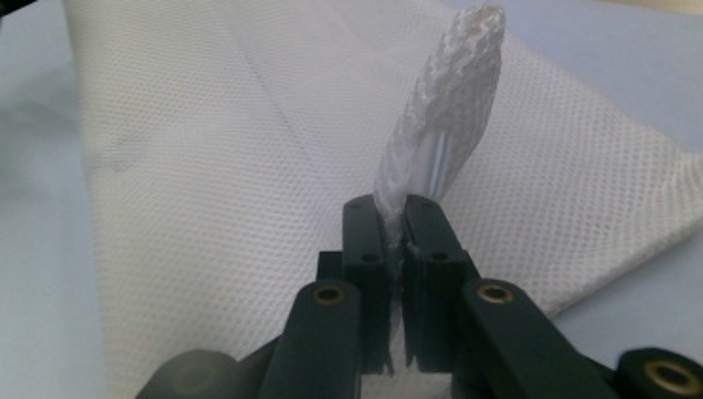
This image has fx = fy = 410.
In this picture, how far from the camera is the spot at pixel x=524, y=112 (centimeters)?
Seen from the camera, the spot at pixel x=524, y=112 lies at a depth of 22.3 centimeters.

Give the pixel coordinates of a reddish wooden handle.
I can't spot any reddish wooden handle.

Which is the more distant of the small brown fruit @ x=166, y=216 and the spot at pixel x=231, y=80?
No small brown fruit in view, so I can't say.

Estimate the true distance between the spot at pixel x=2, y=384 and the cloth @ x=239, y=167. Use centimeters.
Taking depth into account, the spot at pixel x=2, y=384 and the cloth @ x=239, y=167 are 13.9 centimeters apart.

